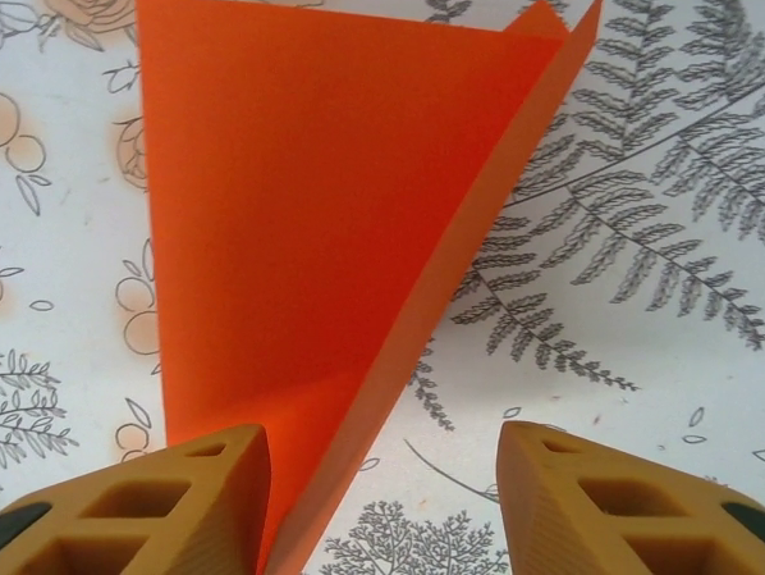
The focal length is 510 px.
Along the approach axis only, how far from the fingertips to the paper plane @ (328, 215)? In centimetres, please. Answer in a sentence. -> Ignoring sideways offset, the paper plane @ (328, 215) is ahead of the fingertips along the gripper's pointing direction by 3.4 cm.
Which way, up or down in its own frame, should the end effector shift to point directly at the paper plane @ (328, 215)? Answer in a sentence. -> For pointing at the paper plane @ (328, 215), the required vertical shift in the end effector's frame is up.
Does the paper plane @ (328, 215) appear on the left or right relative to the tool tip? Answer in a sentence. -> With the gripper as reference, the paper plane @ (328, 215) sits to the left.
